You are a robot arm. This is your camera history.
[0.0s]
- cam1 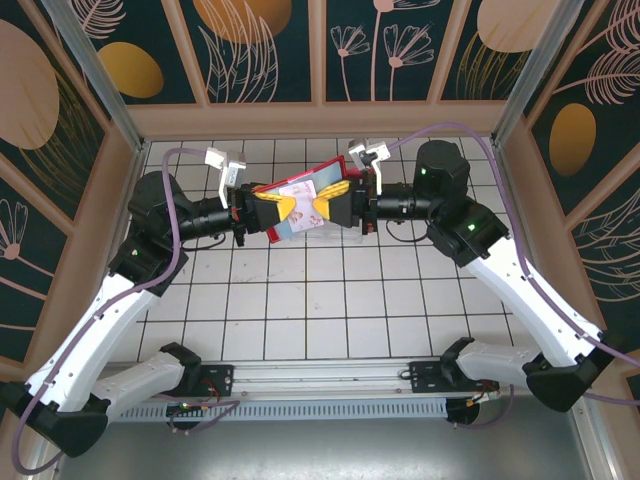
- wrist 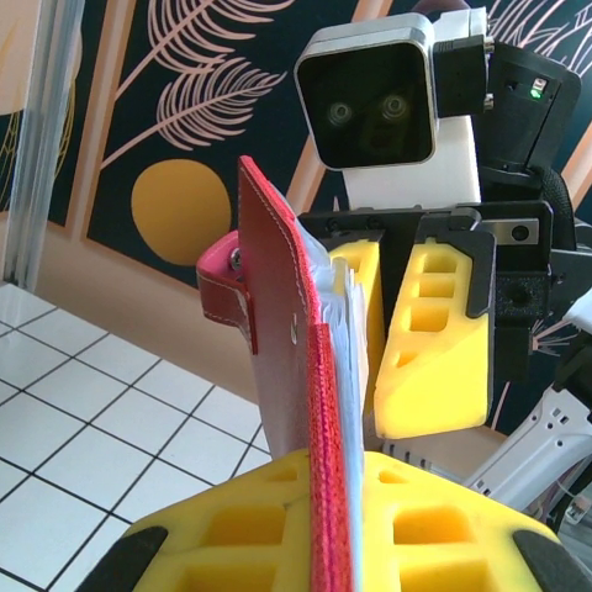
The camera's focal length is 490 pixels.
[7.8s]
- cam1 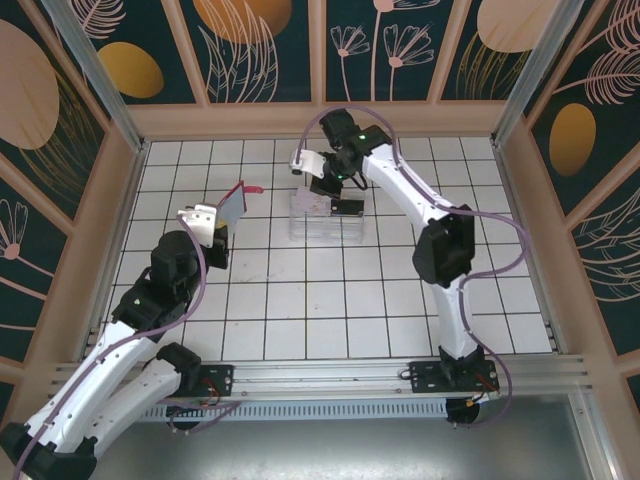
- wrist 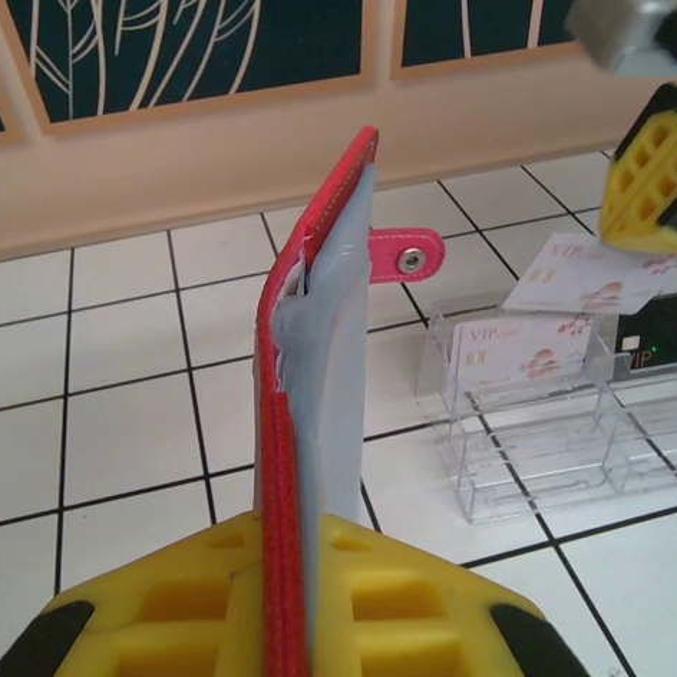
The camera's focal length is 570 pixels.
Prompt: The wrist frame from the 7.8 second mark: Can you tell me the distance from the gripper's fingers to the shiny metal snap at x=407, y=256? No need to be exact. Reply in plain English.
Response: Distance from the claw tips to the shiny metal snap at x=407, y=256 is estimated at 10 centimeters.

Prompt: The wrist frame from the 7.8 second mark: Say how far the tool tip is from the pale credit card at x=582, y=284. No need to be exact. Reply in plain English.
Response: Distance from the fingertips to the pale credit card at x=582, y=284: 27 centimeters.

